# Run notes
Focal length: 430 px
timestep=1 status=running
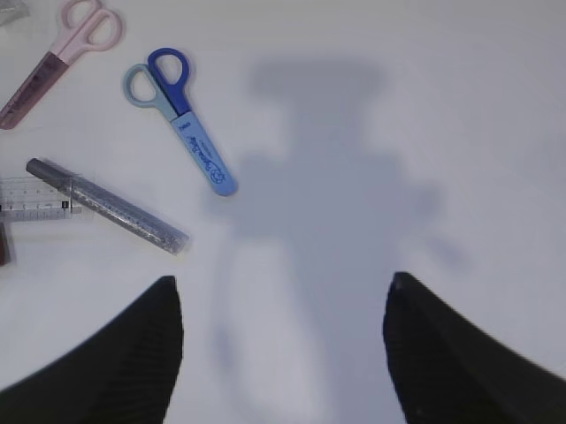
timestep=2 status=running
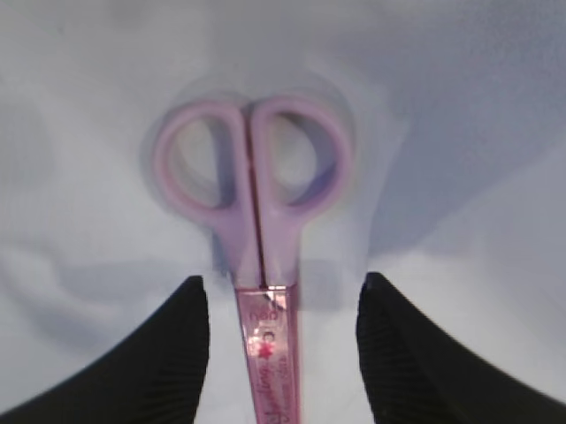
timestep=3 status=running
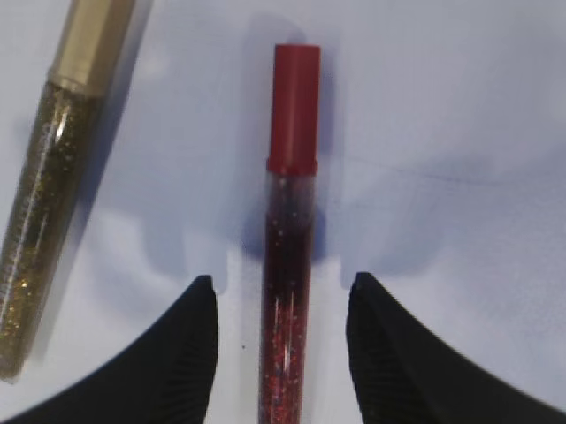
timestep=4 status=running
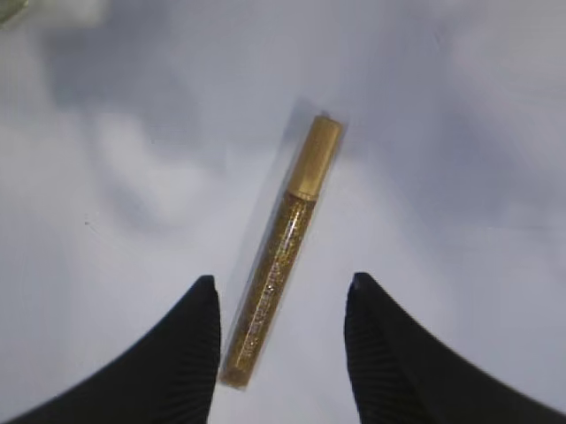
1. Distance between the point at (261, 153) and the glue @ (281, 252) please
4.2 centimetres
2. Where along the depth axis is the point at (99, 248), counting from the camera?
19.5 centimetres
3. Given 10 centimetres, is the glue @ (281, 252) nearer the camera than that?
Nope
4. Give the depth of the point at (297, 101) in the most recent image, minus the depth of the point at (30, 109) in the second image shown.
5.7 centimetres
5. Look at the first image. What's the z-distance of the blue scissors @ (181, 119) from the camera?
32.0 centimetres
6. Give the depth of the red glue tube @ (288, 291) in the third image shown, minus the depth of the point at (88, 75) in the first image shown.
-21.5 centimetres
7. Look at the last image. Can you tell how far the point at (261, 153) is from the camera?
18.2 centimetres
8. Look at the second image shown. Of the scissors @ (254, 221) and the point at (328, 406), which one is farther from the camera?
The point at (328, 406)
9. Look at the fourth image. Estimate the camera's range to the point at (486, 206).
18.8 centimetres
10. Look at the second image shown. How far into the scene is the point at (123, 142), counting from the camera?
12.1 centimetres
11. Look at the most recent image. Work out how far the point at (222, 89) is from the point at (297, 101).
3.0 centimetres
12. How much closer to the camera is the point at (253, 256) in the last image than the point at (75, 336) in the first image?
11.8 centimetres
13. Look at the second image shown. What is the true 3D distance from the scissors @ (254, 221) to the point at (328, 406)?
7.3 centimetres
